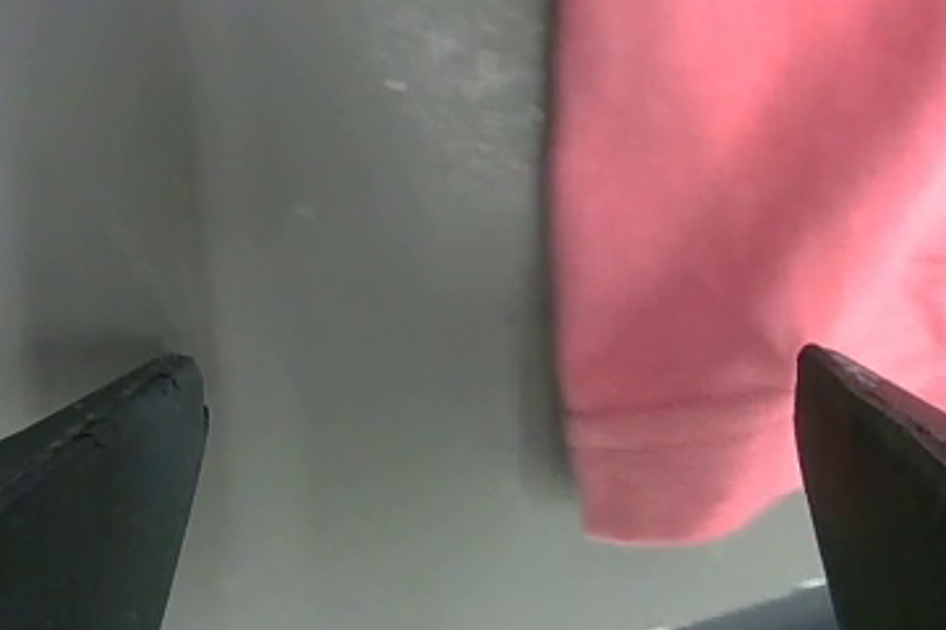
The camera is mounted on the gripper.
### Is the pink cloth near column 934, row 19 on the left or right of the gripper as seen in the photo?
right

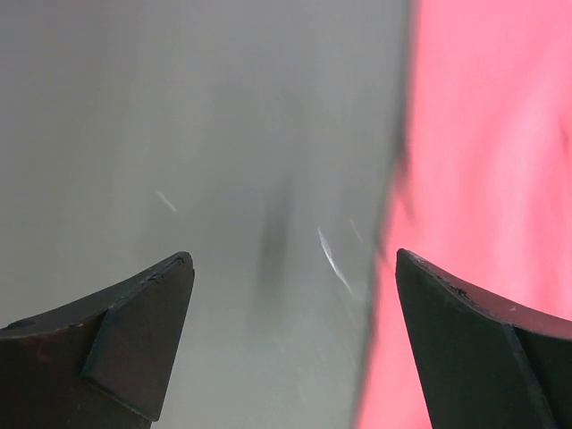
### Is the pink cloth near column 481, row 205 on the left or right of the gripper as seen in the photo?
right

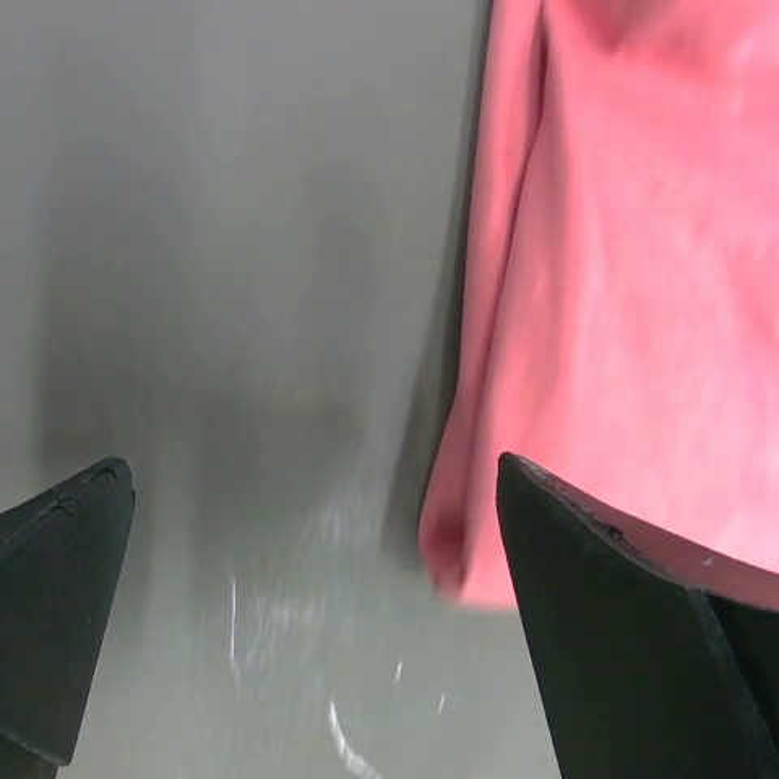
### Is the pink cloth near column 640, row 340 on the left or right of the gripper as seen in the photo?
right

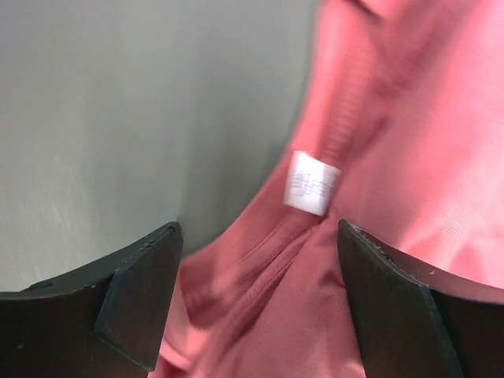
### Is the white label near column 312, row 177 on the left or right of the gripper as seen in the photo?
right

